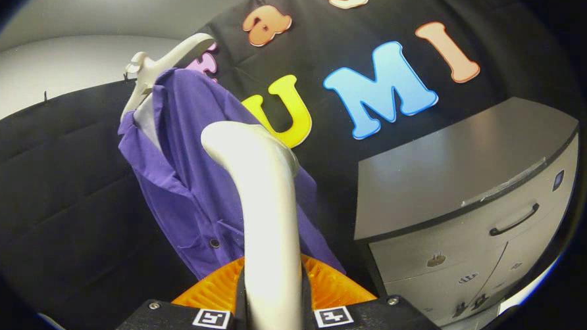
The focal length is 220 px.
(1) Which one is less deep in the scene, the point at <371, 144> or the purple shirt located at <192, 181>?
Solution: The purple shirt located at <192, 181>
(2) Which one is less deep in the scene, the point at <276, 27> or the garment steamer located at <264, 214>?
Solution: The garment steamer located at <264, 214>
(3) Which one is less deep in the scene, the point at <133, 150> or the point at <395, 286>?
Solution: The point at <395, 286>
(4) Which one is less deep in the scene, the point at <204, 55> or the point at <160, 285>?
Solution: The point at <160, 285>
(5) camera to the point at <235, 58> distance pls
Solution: 86.0 centimetres
